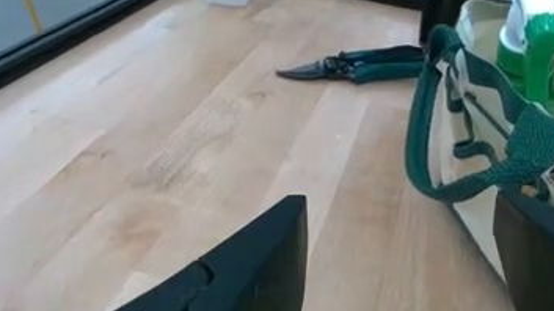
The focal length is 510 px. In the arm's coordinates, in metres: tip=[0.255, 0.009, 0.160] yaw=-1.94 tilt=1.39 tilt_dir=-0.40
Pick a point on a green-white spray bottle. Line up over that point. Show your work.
Green-white spray bottle: at (531, 27)
Where the gripper would land: below the picture
Gap right in the picture ≈ 0.070 m
Gap up in the picture ≈ 0.128 m
Picture right, in the arm's axes = (cos(yaw), sin(yaw)) = (cos(-1.94), sin(-1.94)) = (-0.361, -0.933)
Picture up, in the arm's axes = (-sin(yaw), cos(yaw)) = (0.933, -0.361)
Move = gap right × picture right + gap up × picture up = 0.070 × (-0.361, -0.933) + 0.128 × (0.933, -0.361) = (0.094, -0.112) m
New position = tip + move = (0.255, 0.009) + (0.094, -0.112) = (0.349, -0.103) m
Distance to move = √(0.094² + (-0.112)²) = 0.146 m
Lined up already (within 0.02 m)? 0.146 ≥ 0.02, so no
